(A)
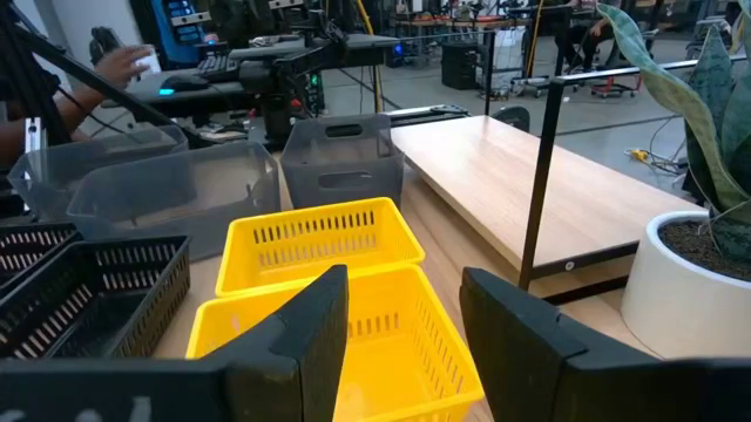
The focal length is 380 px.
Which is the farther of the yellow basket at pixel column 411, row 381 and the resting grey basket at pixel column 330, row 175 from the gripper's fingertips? resting grey basket
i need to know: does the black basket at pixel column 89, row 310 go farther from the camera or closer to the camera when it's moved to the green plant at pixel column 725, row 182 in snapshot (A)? closer
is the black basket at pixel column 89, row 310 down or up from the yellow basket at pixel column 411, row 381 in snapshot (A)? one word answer up
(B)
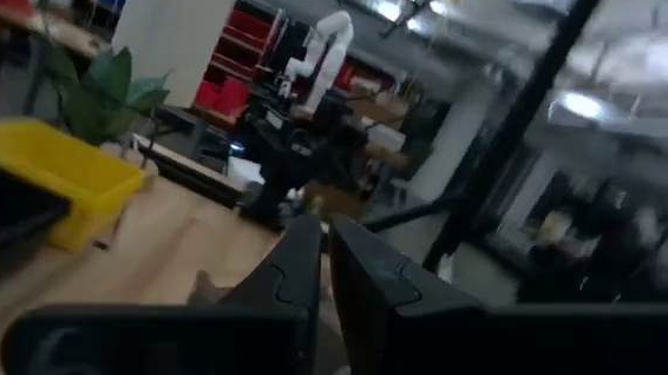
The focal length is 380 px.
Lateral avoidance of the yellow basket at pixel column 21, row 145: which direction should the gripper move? right
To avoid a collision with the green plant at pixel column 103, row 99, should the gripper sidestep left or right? right
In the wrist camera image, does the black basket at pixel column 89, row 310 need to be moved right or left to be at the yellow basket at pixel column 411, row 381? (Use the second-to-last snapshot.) right
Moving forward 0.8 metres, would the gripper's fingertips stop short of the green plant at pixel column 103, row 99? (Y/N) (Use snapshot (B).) N.
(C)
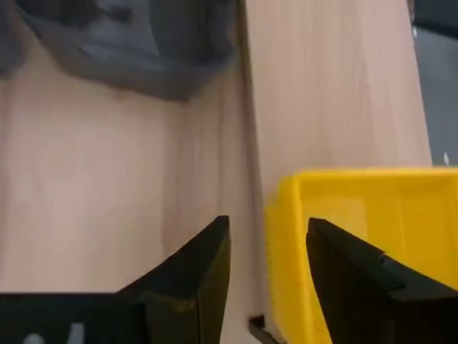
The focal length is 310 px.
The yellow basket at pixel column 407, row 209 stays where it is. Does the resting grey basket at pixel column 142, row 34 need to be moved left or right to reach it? right
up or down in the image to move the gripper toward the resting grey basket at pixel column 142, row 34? up
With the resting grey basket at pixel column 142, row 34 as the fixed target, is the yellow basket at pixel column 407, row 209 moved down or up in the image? up
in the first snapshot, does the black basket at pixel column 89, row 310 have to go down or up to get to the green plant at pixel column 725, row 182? up
